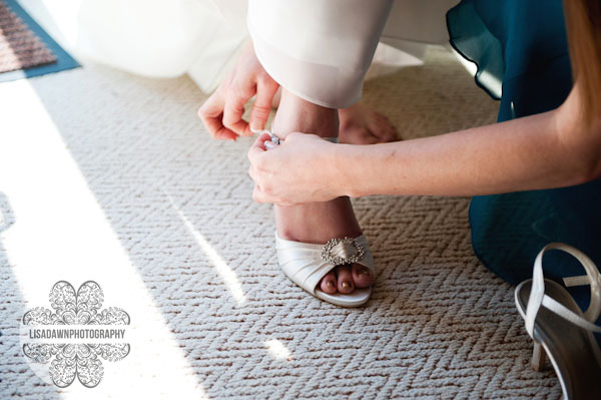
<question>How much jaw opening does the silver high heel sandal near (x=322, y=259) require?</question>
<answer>Just about 83 mm.</answer>
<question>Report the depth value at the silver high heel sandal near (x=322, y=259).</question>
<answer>Roughly 885 mm from the viewpoint.</answer>
